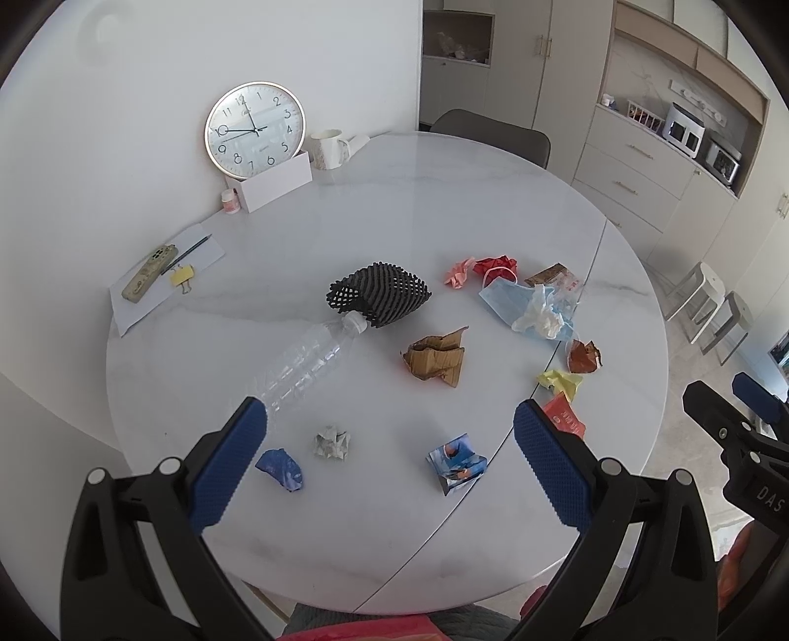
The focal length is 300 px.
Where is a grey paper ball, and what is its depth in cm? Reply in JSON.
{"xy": [331, 442], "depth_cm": 31.5}
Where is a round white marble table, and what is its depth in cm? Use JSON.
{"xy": [444, 207], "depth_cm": 62.3}
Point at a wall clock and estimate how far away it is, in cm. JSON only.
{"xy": [254, 128], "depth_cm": 56.1}
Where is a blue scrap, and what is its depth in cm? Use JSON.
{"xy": [281, 468], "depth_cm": 28.7}
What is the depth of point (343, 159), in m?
0.75
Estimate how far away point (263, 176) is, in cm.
59.3
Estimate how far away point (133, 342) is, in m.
0.41
